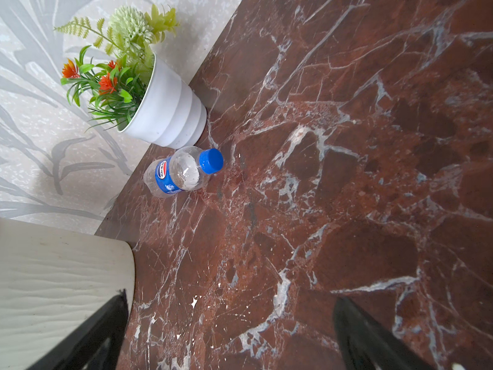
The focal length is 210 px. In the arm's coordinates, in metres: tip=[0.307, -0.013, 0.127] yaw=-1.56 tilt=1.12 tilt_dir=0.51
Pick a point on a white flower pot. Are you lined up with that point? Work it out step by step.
White flower pot: pixel (168, 121)
Going straight down, the gripper lands at: (326, 298)
Gap right in the picture ~ -0.164 m
Gap up in the picture ~ 0.228 m
Picture right, in the arm's axes = (cos(yaw), sin(yaw)) = (cos(-1.56), sin(-1.56)) = (0.011, -1.000)
Picture up, in the arm's axes = (-sin(yaw), cos(yaw)) = (1.000, 0.011)
Move = gap right * picture right + gap up * picture up = -0.164 * (0.011, -1.000) + 0.228 * (1.000, 0.011) = (0.226, 0.167) m
New position = tip + move = (0.307, -0.013) + (0.226, 0.167) = (0.533, 0.154) m
Length of the move = sqrt(0.226**2 + 0.167**2) = 0.281 m
Lined up (within 0.02 m)? 0.281 >= 0.02, so no
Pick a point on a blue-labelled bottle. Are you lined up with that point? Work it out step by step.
Blue-labelled bottle: pixel (176, 174)
Going straight down, the gripper lands at: (326, 298)
Gap right in the picture ~ -0.155 m
Gap up in the picture ~ 0.146 m
Picture right, in the arm's axes = (cos(yaw), sin(yaw)) = (cos(-1.56), sin(-1.56)) = (0.011, -1.000)
Picture up, in the arm's axes = (-sin(yaw), cos(yaw)) = (1.000, 0.011)
Move = gap right * picture right + gap up * picture up = -0.155 * (0.011, -1.000) + 0.146 * (1.000, 0.011) = (0.144, 0.157) m
New position = tip + move = (0.307, -0.013) + (0.144, 0.157) = (0.451, 0.144) m
Length of the move = sqrt(0.144**2 + 0.157**2) = 0.213 m
Lined up (within 0.02 m)? 0.213 >= 0.02, so no
